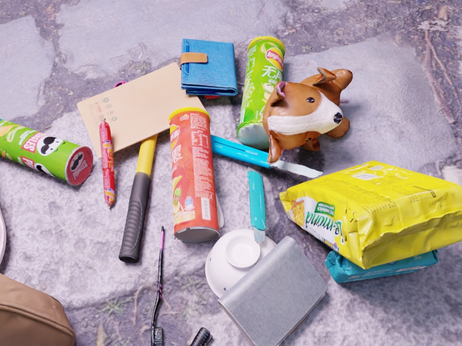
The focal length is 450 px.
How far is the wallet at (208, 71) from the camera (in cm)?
83.5
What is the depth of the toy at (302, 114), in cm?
70.0
